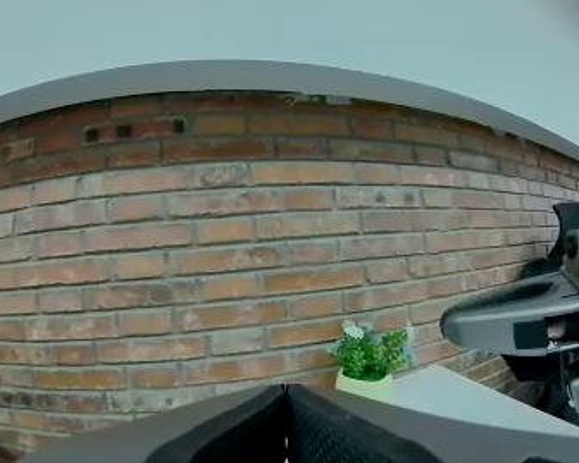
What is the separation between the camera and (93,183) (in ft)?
1.603

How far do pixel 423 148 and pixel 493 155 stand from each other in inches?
13.20

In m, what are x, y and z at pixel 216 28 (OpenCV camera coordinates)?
(-0.135, -0.391, 0.426)

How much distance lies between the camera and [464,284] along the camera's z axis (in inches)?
26.90

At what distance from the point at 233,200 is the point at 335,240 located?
0.246 metres

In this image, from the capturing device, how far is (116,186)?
50.0 centimetres

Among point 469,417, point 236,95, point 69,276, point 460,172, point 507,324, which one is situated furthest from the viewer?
point 460,172

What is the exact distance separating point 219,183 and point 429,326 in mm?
658

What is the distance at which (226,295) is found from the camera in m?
0.530

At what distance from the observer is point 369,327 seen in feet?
1.778

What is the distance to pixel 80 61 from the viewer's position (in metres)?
0.364

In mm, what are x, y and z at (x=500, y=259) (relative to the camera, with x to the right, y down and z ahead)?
(703, 77, 731)

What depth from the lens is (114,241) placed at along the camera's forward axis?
488 millimetres

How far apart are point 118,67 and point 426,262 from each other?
2.692 ft

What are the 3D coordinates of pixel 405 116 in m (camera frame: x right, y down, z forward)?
(0.326, -0.330, 0.683)

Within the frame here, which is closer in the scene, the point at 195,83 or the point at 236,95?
the point at 195,83

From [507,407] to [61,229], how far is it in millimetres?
1030

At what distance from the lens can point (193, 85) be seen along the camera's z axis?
0.491m

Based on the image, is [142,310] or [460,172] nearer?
[142,310]

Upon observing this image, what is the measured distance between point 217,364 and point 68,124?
2.155 feet

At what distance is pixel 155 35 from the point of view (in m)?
0.400

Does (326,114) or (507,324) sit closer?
(507,324)

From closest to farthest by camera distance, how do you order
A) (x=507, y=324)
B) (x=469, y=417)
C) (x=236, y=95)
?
(x=507, y=324)
(x=469, y=417)
(x=236, y=95)
